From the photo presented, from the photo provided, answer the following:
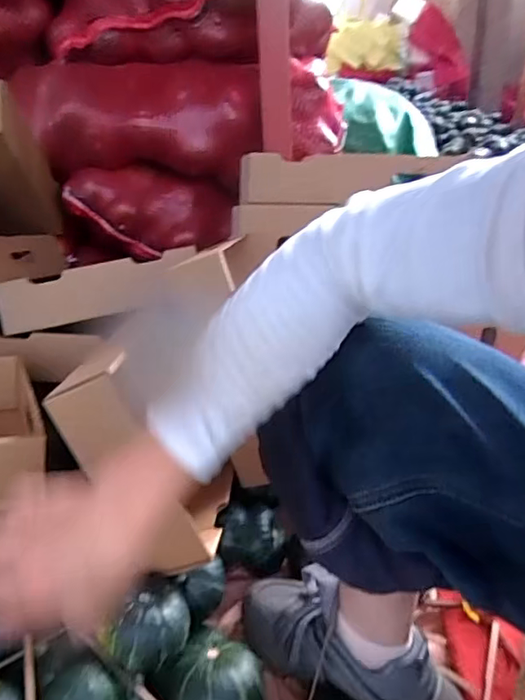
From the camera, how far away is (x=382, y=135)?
78.26 inches

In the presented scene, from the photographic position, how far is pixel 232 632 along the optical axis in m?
0.692

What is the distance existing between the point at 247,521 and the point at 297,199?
526 mm

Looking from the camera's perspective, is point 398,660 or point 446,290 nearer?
point 446,290

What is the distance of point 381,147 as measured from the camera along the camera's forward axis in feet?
6.603

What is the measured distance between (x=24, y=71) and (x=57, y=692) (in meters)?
0.964

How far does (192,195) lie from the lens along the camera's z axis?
3.178 feet

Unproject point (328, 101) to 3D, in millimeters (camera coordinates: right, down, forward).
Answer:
(115, -460, 963)

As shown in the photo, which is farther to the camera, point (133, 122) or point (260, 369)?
point (133, 122)

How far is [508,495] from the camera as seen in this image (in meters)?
0.370

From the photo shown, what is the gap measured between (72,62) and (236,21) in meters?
0.309

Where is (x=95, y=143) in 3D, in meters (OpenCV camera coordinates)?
(-0.304, -0.373, 0.888)

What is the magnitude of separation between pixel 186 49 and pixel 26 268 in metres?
0.494

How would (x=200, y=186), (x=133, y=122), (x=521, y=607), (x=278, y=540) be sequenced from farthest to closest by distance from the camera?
1. (x=200, y=186)
2. (x=133, y=122)
3. (x=278, y=540)
4. (x=521, y=607)

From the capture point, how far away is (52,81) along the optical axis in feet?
2.969

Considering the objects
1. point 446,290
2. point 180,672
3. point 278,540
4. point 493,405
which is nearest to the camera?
point 446,290

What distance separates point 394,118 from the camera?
6.578 ft

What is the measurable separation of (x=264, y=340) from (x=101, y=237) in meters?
0.810

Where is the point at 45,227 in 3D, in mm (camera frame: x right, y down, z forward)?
(-418, -236, 932)

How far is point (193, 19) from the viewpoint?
0.851 metres

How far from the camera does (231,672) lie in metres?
0.507

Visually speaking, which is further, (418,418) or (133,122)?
(133,122)

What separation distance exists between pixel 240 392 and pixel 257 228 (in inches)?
23.42
